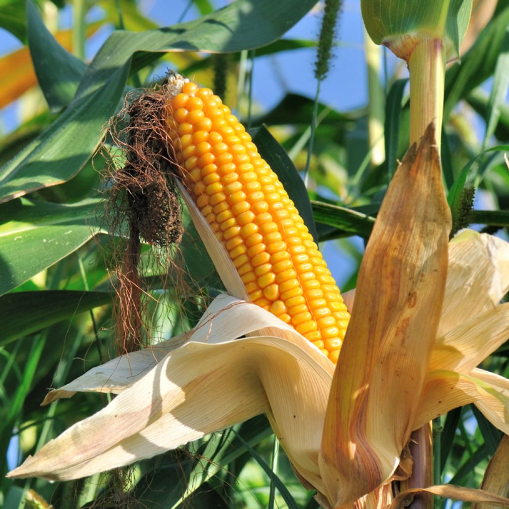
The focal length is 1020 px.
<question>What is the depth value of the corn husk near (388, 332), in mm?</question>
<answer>499 millimeters</answer>
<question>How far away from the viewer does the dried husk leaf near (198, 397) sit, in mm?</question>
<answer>548 millimeters</answer>
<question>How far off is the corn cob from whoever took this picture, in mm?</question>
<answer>590 millimeters</answer>
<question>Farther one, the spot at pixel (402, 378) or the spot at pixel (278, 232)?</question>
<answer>the spot at pixel (278, 232)</answer>
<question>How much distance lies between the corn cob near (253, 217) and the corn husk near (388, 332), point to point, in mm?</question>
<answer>128 millimeters</answer>
